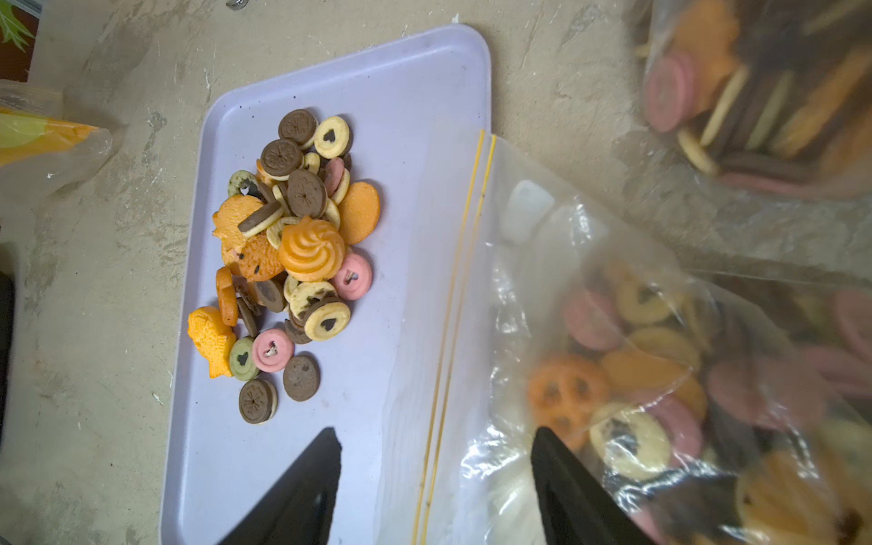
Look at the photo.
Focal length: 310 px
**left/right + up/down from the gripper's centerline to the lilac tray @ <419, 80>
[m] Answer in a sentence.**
Getting the TCP in line with the lilac tray takes 0.013 m left and 0.104 m up.

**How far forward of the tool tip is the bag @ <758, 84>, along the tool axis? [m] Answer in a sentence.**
Projected onto the approach axis, the distance from the fingertips to the bag @ <758, 84> comes to 0.077 m.

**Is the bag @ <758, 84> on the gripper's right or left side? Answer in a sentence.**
To grasp the bag @ <758, 84>, the jaws have to slide right.

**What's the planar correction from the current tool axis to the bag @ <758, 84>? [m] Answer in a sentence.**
Aligning the claw with the bag @ <758, 84> in the gripper frame takes 0.127 m right and 0.096 m up.

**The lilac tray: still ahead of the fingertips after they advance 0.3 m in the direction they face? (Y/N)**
N.

